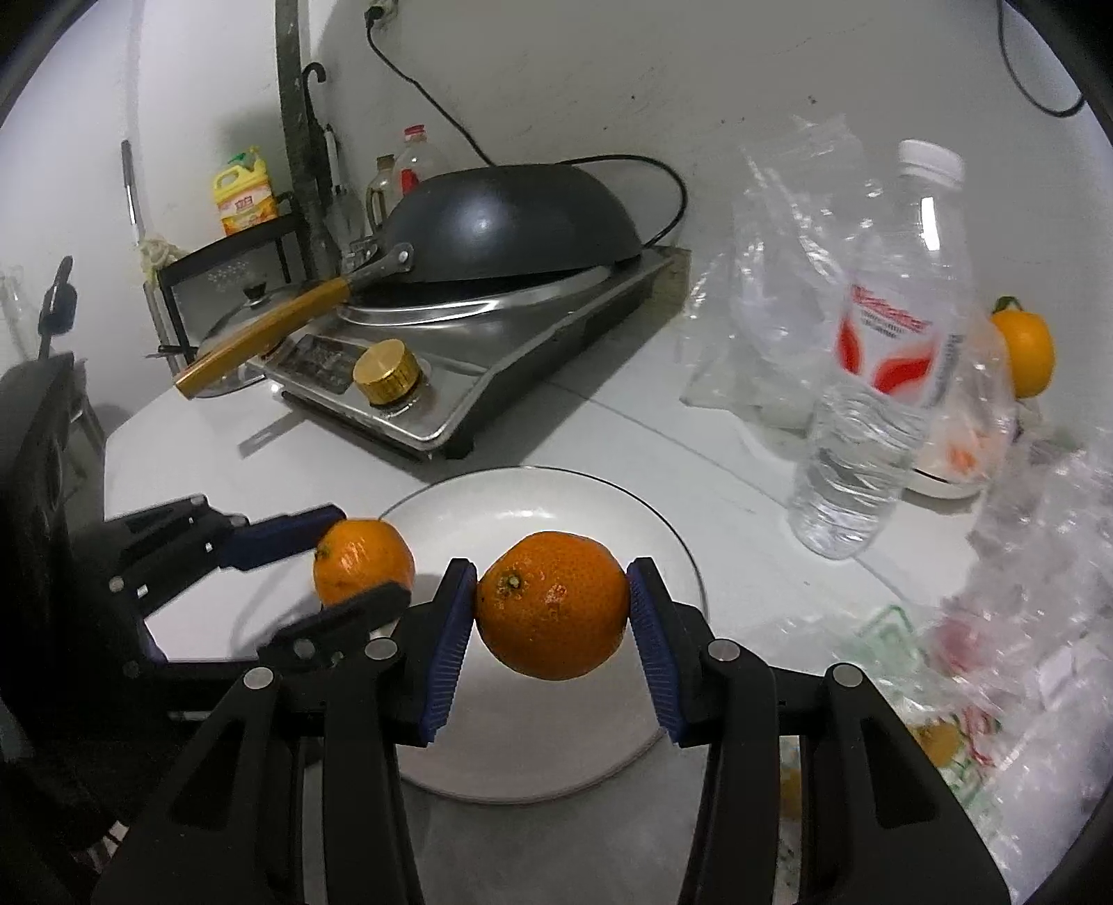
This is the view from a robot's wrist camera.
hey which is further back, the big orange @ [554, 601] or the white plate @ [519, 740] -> I think the white plate.
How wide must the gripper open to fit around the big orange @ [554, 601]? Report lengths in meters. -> About 0.040 meters across.
